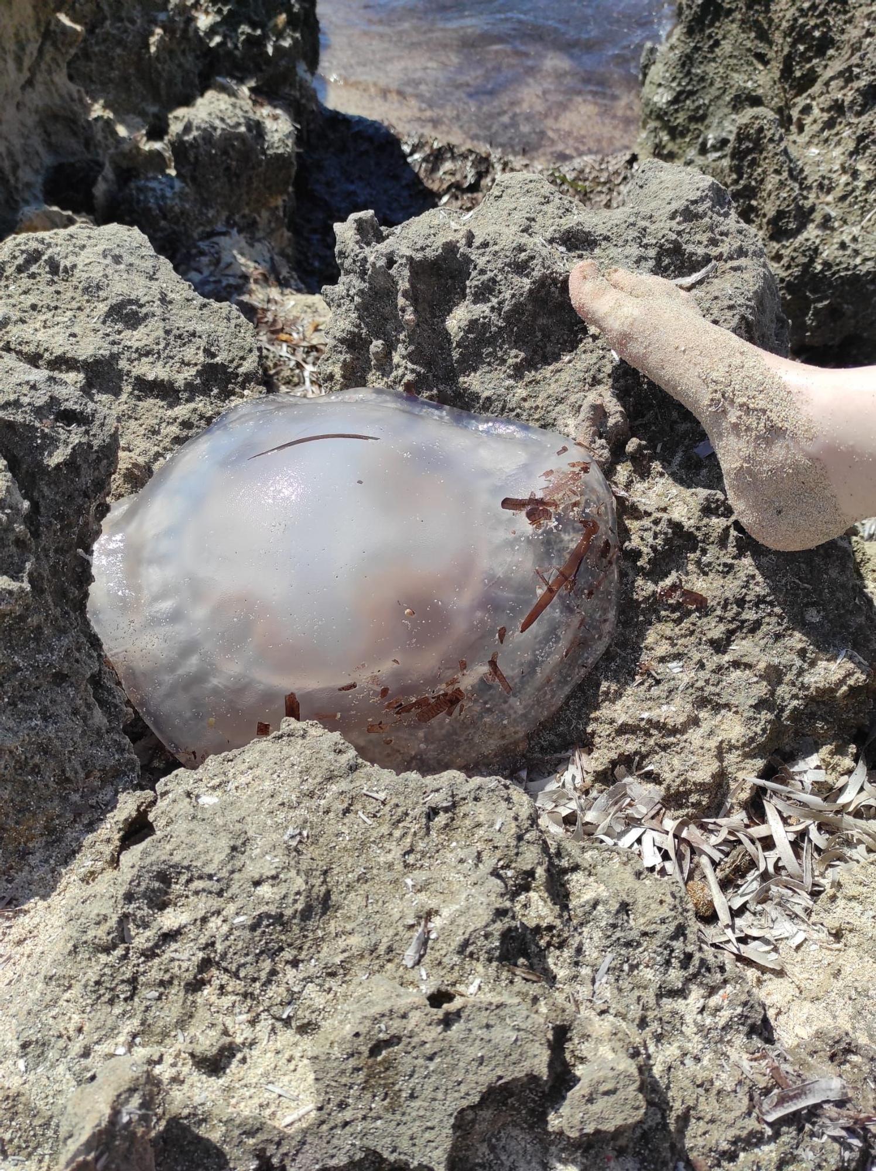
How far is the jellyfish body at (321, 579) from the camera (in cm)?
56.0
